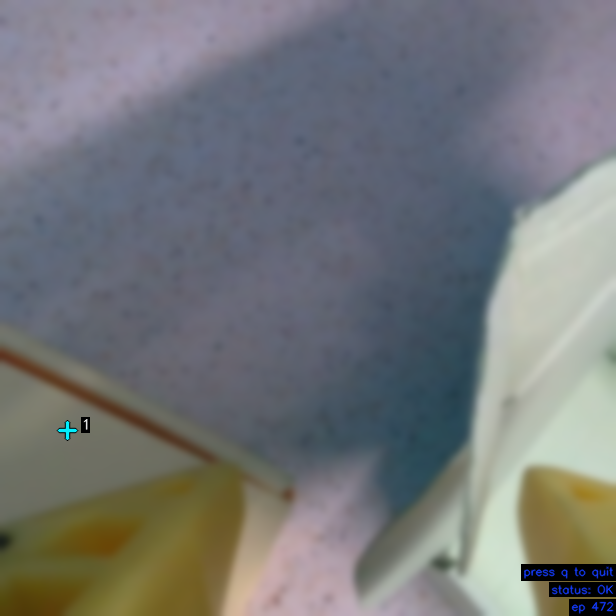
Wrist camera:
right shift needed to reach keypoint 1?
No.
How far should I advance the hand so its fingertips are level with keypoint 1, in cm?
4.0 cm.
